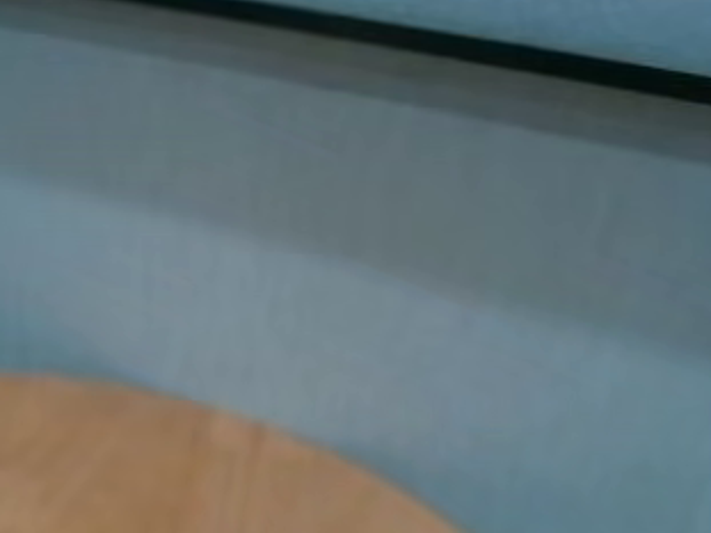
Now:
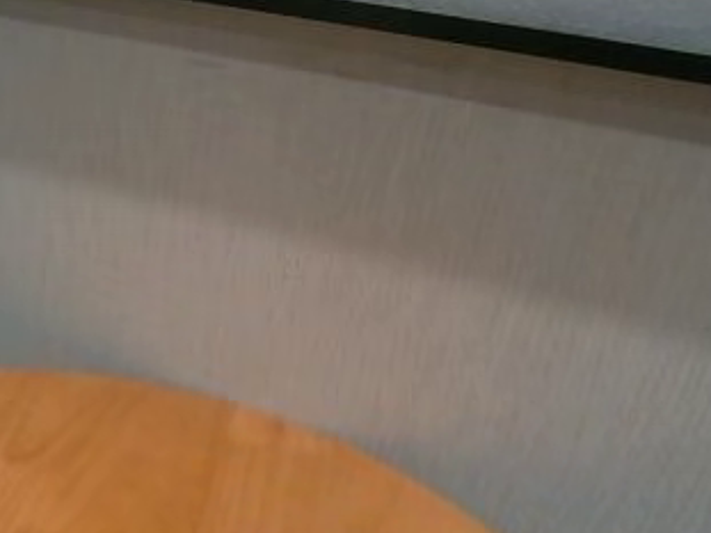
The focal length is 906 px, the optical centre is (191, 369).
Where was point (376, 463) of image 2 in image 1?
[354, 468]
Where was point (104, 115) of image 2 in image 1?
[87, 122]
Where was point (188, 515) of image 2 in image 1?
[168, 519]
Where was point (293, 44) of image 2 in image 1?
[275, 54]
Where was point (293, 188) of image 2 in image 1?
[274, 196]
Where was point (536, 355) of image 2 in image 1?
[511, 363]
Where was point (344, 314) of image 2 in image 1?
[323, 321]
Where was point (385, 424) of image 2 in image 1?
[363, 430]
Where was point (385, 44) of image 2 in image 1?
[364, 56]
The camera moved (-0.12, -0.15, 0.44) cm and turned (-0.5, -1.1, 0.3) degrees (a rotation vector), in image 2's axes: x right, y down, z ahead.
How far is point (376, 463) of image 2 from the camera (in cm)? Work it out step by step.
Match in image 1: (354, 468)
Lens distortion: small
Corrected for the turn = (354, 468) rotated by (0.5, 1.1, -0.3) degrees = (372, 459)
Parallax in x = 372 − 376 = -4 px, too small to triangulate
Depth by eye ≈ 52.9 cm
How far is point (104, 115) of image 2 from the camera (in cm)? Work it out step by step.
Match in image 1: (87, 122)
Lens distortion: small
Corrected for the turn = (87, 122) rotated by (0.5, 1.1, -0.3) degrees = (103, 115)
Parallax in x = 103 − 104 = -1 px, too small to triangulate
Depth by eye ≈ 53.5 cm
